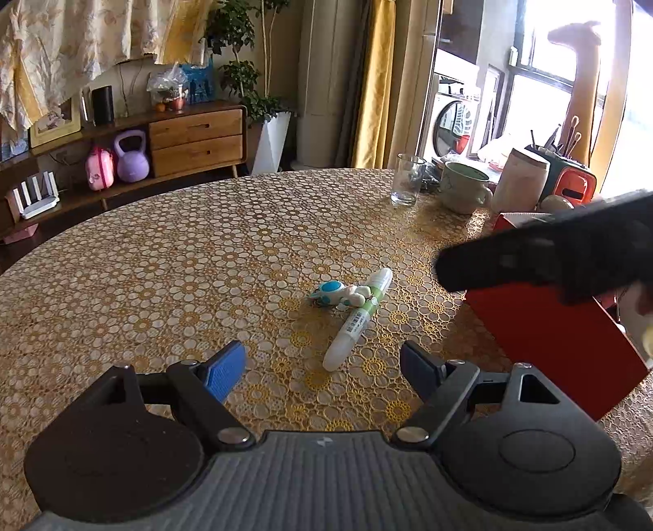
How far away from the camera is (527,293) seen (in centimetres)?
22.4

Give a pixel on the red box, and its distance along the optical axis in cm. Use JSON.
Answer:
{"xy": [550, 339], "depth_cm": 20.2}

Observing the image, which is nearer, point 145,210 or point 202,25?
point 145,210

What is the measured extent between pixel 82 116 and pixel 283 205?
1535 mm

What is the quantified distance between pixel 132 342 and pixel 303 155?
177.0 cm

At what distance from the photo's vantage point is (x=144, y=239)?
1.176ft

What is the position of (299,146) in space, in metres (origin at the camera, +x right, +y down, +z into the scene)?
(-0.148, -0.784, 1.787)

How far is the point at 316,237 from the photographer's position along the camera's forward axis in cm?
39.1

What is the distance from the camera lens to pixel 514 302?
0.24 meters

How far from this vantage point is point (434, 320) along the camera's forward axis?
0.29 m

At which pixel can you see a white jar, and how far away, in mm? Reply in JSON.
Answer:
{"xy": [522, 179], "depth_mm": 466}

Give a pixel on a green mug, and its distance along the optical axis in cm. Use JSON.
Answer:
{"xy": [463, 188], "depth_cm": 46.3}

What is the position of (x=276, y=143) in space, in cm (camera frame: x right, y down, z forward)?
(-27.2, -74.5, 164.4)

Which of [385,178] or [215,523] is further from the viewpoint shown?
[385,178]

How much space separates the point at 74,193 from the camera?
1165 mm

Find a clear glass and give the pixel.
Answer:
(407, 178)

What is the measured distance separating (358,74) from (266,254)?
1.53 meters

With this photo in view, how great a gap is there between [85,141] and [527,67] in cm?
337.5

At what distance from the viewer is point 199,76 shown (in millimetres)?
1356

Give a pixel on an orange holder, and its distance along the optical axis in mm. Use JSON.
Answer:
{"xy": [571, 184], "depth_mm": 493}

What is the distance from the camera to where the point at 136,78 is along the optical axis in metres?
1.18

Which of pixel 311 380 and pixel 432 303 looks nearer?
pixel 311 380
